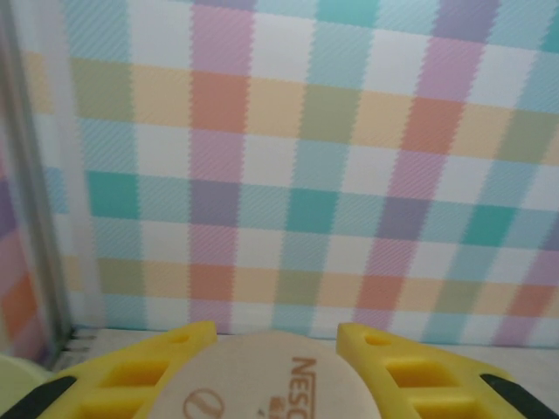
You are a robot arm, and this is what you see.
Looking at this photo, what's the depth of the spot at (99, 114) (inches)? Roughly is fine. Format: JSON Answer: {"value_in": 21}
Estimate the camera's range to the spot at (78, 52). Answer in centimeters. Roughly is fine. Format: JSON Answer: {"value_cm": 49}
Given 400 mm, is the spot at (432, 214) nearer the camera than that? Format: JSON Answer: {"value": false}
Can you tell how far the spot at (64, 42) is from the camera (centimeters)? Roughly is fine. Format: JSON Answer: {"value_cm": 48}
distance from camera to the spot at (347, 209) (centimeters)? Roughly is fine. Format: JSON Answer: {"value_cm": 63}
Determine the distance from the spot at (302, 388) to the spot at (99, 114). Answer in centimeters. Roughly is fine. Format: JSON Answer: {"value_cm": 57}
